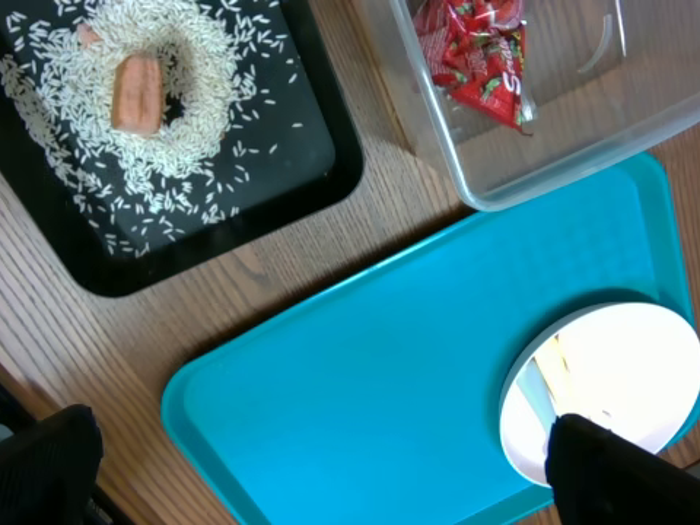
| the surface at (648, 95) distance from lens | 33.2 centimetres |
| the surface at (234, 130) distance from lens | 29.2 centimetres |
| the surface at (60, 401) distance from lens | 33.4 centimetres |
| the surface at (190, 165) distance from lens | 29.4 centimetres |
